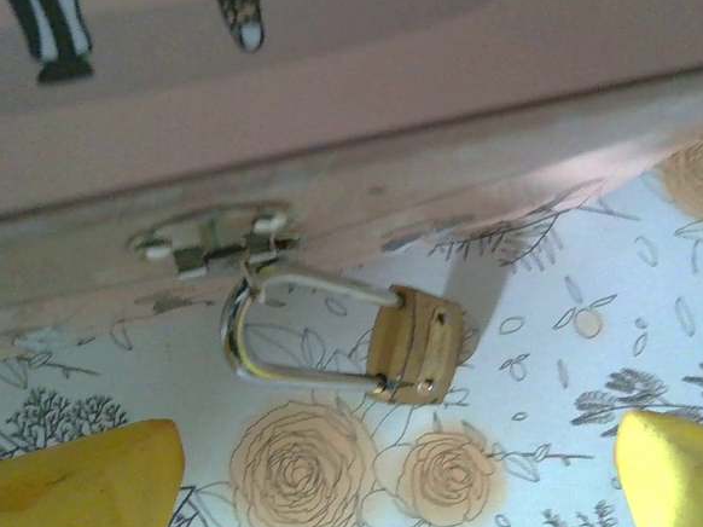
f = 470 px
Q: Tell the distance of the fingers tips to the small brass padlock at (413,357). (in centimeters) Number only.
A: 3.1
